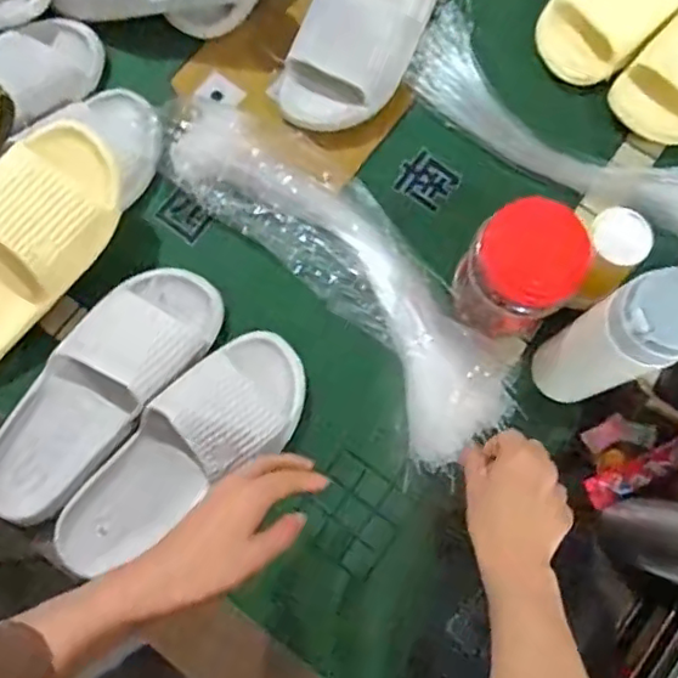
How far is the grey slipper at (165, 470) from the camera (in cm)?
60.8
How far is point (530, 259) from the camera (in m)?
0.557
